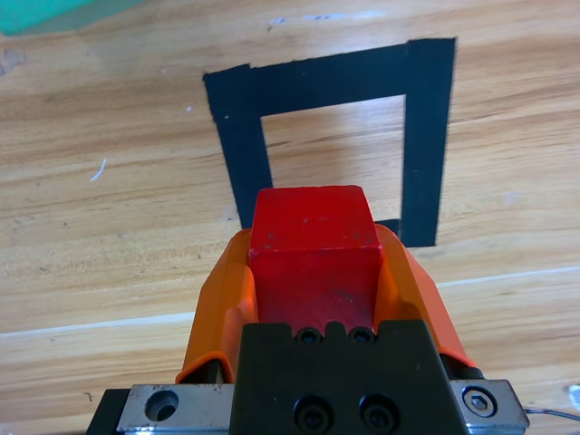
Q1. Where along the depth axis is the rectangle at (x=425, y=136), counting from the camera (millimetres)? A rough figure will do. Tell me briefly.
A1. The rectangle at (x=425, y=136) lies at roughly 161 mm from the camera.

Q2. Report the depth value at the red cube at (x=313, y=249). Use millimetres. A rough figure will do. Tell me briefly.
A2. The distance from the camera to the red cube at (x=313, y=249) is 105 mm.

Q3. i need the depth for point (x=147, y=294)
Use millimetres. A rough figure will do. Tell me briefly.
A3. The distance between the lens and point (x=147, y=294) is 207 mm.

